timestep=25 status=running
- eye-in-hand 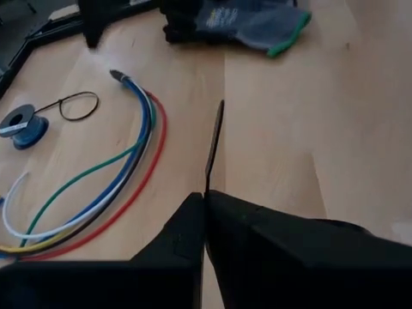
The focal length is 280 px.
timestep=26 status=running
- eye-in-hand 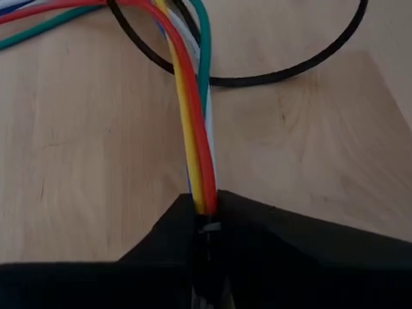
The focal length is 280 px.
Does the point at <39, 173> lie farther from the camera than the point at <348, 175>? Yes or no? Yes
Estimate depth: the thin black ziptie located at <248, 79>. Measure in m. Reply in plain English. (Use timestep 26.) About 0.128 m from the camera.
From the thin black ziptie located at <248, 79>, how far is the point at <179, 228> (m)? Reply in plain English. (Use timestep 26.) It's about 0.085 m.
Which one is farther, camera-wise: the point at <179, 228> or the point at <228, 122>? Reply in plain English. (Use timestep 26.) The point at <228, 122> is further away.
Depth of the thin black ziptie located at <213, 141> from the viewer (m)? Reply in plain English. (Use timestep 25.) The depth is 0.314 m.
